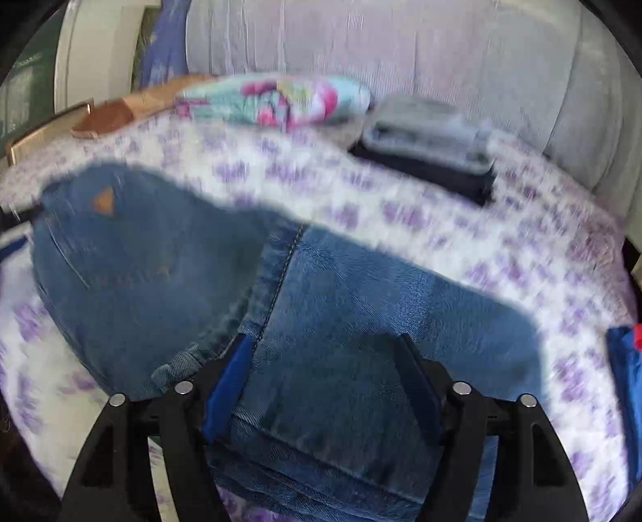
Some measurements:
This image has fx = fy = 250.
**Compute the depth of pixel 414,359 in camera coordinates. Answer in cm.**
9.0 cm

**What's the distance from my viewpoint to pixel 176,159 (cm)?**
29.8 cm

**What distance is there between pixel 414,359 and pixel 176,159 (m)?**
0.373 m

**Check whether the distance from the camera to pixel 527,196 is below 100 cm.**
Yes

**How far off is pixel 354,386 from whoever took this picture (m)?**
0.108 m

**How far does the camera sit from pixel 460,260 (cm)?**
23.9 cm

